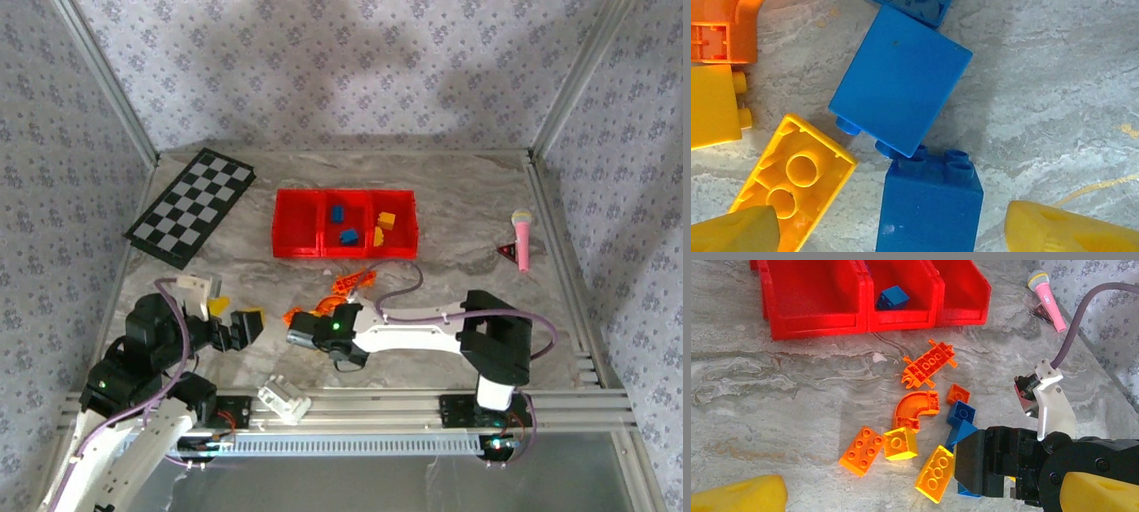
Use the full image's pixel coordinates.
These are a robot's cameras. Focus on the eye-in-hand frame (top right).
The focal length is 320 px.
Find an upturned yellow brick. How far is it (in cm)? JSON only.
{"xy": [794, 189], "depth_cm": 12.1}
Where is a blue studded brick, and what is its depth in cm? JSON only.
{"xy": [930, 229], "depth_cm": 10.3}
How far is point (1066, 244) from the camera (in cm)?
6.5
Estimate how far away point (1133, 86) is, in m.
0.118
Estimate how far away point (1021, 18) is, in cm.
12.2
